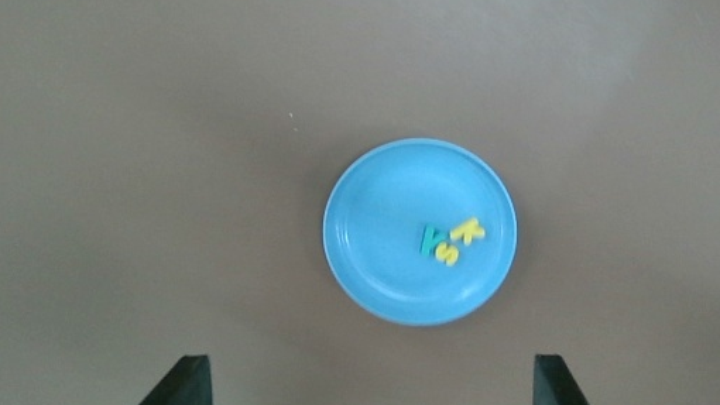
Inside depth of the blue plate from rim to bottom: 2.1 centimetres
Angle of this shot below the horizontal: 74 degrees
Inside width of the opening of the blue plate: 18.8 centimetres
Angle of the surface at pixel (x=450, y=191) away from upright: 89 degrees
